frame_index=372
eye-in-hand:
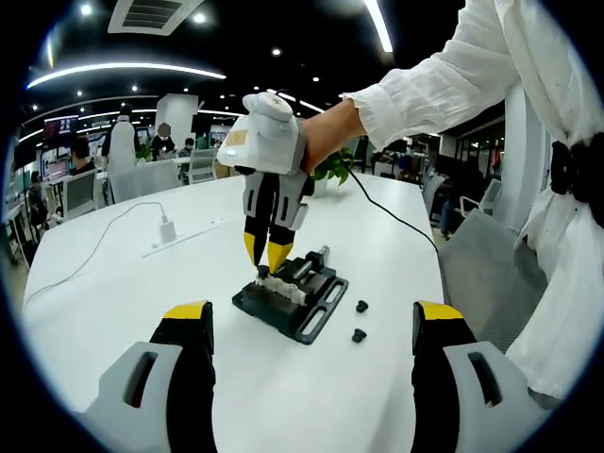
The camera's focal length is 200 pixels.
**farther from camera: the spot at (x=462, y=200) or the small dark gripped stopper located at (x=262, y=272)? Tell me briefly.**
That's the spot at (x=462, y=200).

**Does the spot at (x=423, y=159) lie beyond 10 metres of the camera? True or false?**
False.

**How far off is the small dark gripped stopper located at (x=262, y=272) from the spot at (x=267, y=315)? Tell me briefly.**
It comes to 0.06 metres.

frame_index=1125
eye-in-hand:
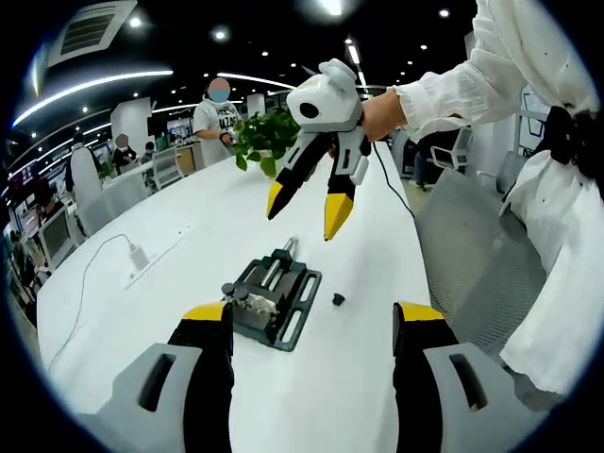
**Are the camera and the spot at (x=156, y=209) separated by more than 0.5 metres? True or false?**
True.

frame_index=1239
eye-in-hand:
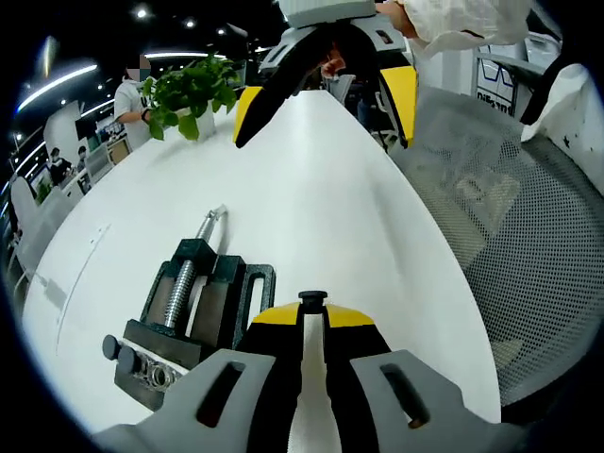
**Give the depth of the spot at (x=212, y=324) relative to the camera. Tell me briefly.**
About 0.12 metres.

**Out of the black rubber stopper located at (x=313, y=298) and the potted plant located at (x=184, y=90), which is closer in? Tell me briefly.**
The black rubber stopper, it seems.

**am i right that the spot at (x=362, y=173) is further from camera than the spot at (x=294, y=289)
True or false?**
True.

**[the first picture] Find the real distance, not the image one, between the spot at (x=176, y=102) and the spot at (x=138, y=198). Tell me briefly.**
Approximately 5.64 metres.

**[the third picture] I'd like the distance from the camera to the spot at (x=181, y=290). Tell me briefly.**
Close to 0.13 metres.

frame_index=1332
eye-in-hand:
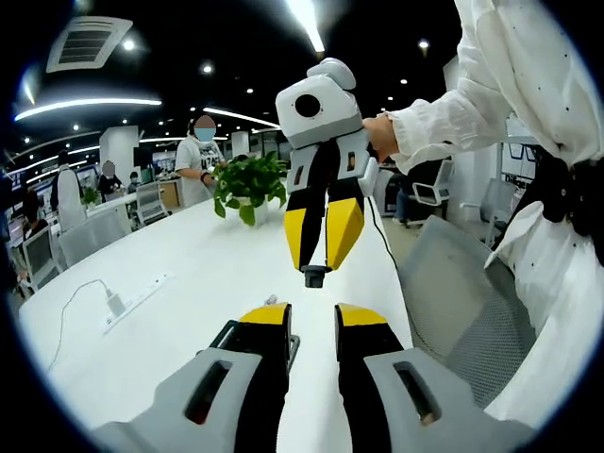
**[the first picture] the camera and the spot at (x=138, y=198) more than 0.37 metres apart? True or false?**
True.

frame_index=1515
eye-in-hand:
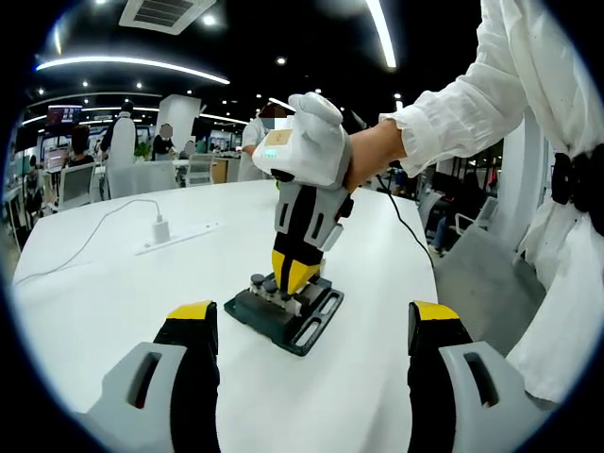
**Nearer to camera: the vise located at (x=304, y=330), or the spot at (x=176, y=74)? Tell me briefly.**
Looks like the vise located at (x=304, y=330).

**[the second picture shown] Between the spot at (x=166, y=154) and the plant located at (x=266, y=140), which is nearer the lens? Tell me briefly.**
The plant located at (x=266, y=140) is closer.

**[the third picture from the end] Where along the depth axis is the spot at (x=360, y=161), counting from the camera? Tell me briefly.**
Maybe 0.35 metres.

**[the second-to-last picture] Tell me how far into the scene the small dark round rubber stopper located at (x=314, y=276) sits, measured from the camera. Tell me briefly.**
I'd estimate 0.13 metres.

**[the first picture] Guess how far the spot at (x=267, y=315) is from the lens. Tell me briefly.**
Roughly 0.23 metres.

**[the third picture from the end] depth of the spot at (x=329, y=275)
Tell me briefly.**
Approximately 0.18 metres.

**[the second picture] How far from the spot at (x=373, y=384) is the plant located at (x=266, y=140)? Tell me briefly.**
My estimate is 0.78 metres.

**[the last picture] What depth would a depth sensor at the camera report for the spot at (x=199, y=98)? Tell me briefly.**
Approximately 4.60 metres.

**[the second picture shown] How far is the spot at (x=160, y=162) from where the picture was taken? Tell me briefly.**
I'd estimate 2.41 metres.

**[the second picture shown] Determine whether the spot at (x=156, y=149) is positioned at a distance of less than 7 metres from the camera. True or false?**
True.

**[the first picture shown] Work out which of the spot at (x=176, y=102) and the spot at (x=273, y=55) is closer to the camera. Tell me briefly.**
Going with the spot at (x=273, y=55).

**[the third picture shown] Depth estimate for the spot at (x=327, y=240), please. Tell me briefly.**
The depth is 0.21 metres.

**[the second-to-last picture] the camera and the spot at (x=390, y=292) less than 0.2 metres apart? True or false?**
False.

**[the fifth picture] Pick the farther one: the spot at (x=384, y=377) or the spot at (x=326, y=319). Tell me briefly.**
The spot at (x=326, y=319).

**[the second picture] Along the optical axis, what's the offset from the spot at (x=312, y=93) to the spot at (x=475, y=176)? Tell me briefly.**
Around 1.60 metres deeper.

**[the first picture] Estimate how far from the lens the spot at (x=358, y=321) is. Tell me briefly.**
0.26 metres from the camera.

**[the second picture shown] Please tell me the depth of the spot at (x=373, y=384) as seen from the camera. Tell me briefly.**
Maybe 0.17 metres.

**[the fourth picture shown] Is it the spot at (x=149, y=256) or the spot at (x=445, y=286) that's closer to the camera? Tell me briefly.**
The spot at (x=445, y=286) is nearer the lens.

